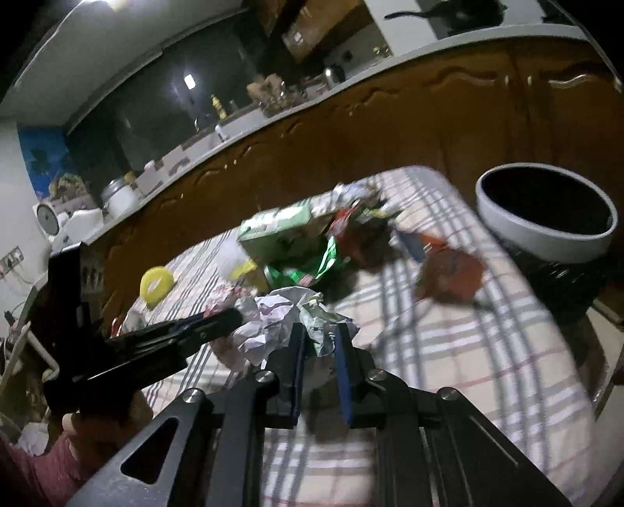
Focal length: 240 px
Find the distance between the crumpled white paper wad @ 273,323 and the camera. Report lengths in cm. 14.0
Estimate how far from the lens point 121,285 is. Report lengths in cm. 85.5
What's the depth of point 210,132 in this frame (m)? 1.468
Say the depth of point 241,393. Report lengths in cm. 7.0
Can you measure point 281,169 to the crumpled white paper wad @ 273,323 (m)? 1.383
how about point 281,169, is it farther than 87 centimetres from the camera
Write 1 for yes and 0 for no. 1
